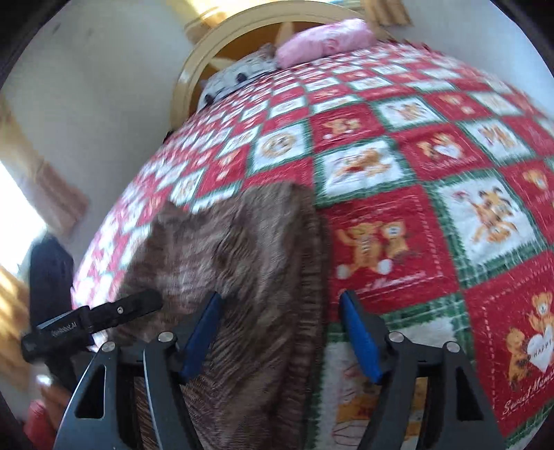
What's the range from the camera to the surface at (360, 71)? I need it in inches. 13.3 in
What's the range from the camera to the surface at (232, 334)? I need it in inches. 3.9 in
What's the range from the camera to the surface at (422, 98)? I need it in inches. 7.3 in
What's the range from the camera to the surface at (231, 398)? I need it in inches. 3.2 in
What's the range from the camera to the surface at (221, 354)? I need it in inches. 3.8 in
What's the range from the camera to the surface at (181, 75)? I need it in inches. 44.9 in
